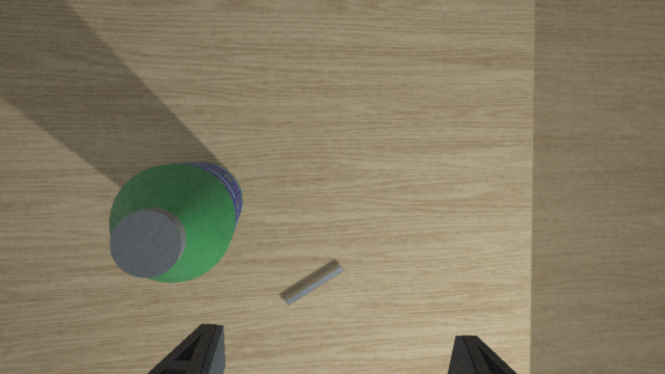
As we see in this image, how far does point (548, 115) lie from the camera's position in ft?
3.726

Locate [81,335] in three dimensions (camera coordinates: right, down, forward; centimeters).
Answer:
(-21.5, 12.7, 38.9)

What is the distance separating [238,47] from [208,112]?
6.2cm

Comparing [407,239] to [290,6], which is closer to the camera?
[290,6]

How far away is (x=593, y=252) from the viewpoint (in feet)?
3.874

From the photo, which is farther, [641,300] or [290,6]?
[641,300]

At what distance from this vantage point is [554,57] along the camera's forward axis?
1128mm

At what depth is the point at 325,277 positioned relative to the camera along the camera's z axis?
412 mm

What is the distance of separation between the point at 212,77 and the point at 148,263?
23.2 centimetres

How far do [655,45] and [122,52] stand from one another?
130.1 centimetres

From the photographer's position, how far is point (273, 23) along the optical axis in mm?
397

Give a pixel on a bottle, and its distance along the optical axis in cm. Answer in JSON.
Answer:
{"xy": [162, 233], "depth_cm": 20.0}

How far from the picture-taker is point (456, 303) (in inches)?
17.37

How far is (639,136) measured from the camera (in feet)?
3.869

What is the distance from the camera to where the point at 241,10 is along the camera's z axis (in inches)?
15.45

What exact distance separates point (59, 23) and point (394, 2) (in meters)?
0.283

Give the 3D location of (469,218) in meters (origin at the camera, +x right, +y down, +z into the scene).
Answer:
(0.131, 0.030, 0.437)
